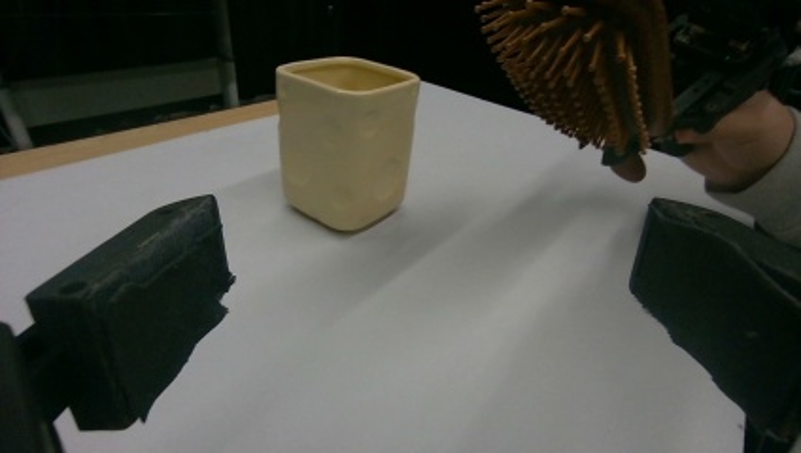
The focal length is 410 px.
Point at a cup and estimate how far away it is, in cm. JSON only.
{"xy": [346, 97], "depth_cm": 24.7}
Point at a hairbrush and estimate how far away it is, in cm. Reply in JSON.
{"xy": [579, 50], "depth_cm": 17.2}
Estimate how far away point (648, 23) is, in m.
0.16
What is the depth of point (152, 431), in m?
0.17
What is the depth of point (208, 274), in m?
0.08
